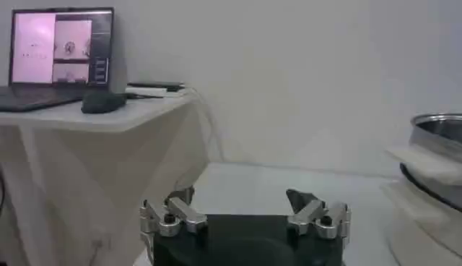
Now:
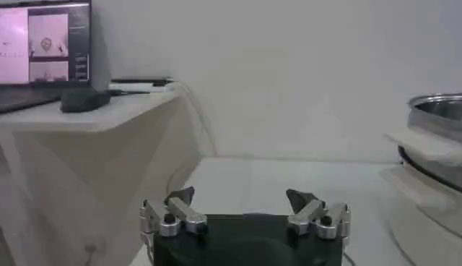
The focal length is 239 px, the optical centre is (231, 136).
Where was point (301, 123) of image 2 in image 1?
[308, 133]
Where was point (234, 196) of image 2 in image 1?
[239, 201]
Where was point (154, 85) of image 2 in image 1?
[167, 90]
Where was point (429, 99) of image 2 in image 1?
[433, 118]
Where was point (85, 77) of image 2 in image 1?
[103, 80]
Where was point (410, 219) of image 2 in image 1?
[409, 234]
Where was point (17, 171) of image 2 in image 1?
[34, 165]
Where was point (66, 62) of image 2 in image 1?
[87, 65]
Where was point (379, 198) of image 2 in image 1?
[381, 212]
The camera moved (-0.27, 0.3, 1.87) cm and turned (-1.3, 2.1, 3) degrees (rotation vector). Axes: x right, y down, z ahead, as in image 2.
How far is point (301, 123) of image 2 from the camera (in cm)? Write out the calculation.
In image 1: (308, 133)
Lens distortion: small
Without the rotation = (308, 133) rotated by (1.3, -2.1, -3) degrees = (298, 124)
Shift in x = 298 - 301 = -3 px, too small to triangulate
Estimated depth: about 64.2 cm
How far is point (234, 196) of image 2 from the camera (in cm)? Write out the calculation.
In image 1: (239, 201)
Lens distortion: small
Without the rotation = (239, 201) rotated by (1.3, -2.1, -3) degrees = (233, 195)
Shift in x = 233 - 234 = -1 px, too small to triangulate
Estimated depth: about 51.4 cm
